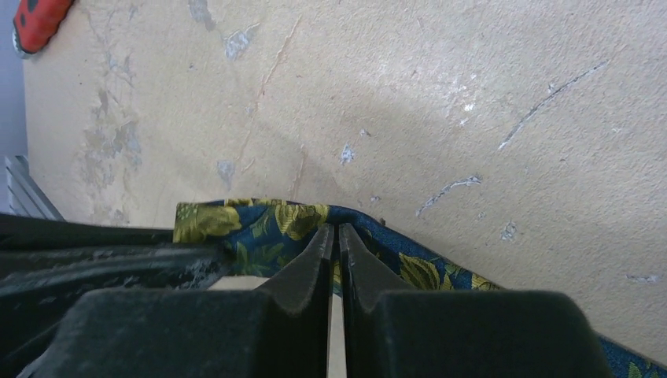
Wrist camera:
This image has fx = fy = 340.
distance camera to point 150,38 = 8.6 inches
distance camera to point 131,104 = 9.6 inches
distance camera to point 440,254 = 5.2 inches
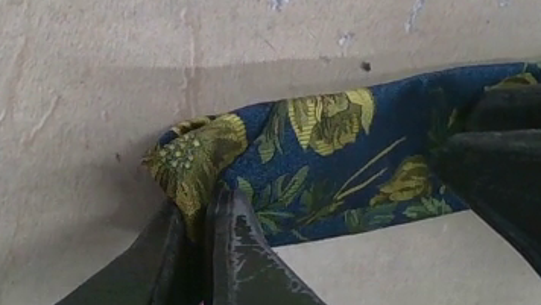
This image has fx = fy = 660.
distance camera to point 93,66 = 5.8 inches
distance camera to point 360,273 = 7.6 inches
distance camera to point 56,287 = 6.2 inches
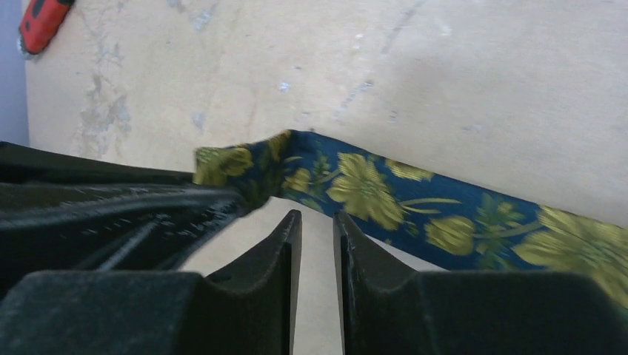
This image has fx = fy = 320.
distance camera to point 320,31 = 6.8 inches
distance camera to point 449,241 = 5.6 inches
distance camera to point 326,94 = 7.0 inches
